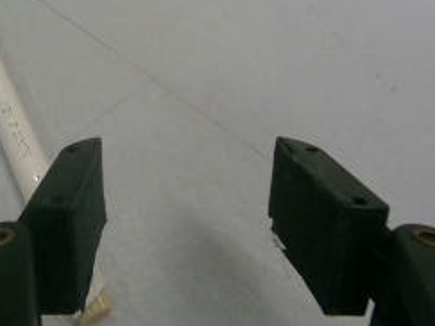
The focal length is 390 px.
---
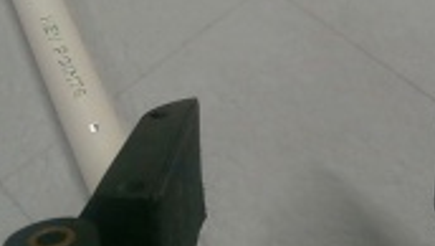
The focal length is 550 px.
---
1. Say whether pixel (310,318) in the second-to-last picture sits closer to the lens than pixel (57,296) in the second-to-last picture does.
no
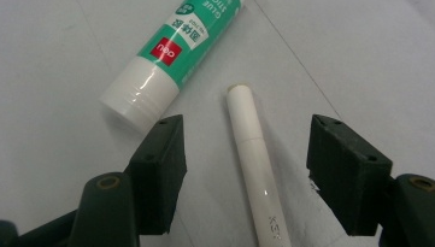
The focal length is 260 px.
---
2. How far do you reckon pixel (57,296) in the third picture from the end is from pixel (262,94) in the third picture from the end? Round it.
Straight line: 13cm.
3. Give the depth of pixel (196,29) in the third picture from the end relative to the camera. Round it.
The camera is 19cm from pixel (196,29) in the third picture from the end.
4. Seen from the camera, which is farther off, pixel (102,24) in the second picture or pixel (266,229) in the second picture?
Pixel (102,24) in the second picture is farther.
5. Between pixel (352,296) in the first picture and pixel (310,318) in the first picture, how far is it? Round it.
Somewhere around 6cm.
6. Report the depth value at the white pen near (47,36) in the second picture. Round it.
14cm.
